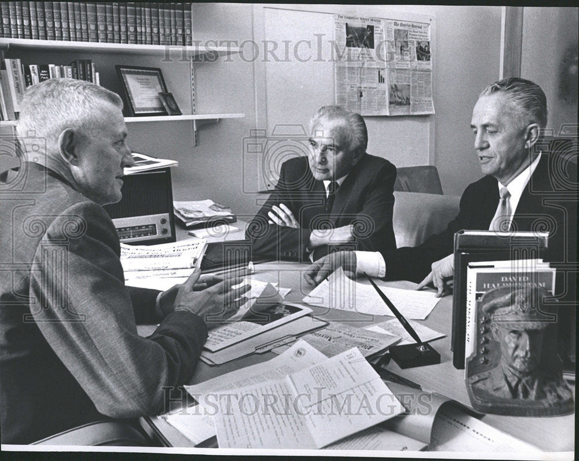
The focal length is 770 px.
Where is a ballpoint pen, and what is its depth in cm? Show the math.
Position in the image: (408, 350)
Endpoints: (365, 273), (423, 365)
Span in the image = √((423 − 365)² + (365 − 273)²) = 109 px
Physical span ≈ 16.3 cm
Depth = focal length × physical span / span in the image = 770 × 16.3 / 109 = 115.1 cm
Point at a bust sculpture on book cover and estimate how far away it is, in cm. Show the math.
Position in the image: (517, 355)
Endpoints: (510, 286), (523, 414)
Span in the image = √((523 − 510)² + (414 − 286)²) = 129 px
Physical span ≈ 18.5 cm
Depth = focal length × physical span / span in the image = 770 × 18.5 / 129 = 110.4 cm
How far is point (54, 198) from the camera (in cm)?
107.8
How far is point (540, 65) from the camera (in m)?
1.387
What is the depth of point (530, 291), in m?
1.131
